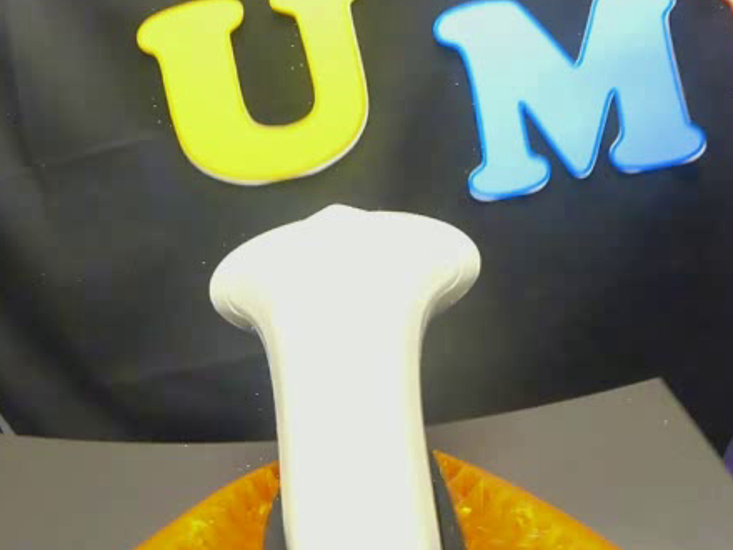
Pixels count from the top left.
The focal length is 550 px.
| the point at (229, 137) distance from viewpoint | 69.7 centimetres. |
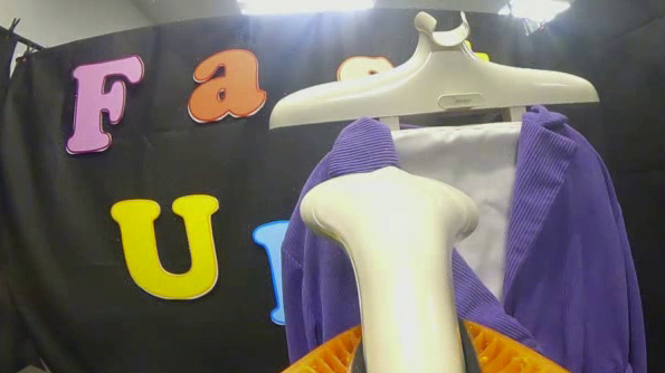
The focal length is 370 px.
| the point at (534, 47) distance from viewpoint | 106.3 centimetres. |
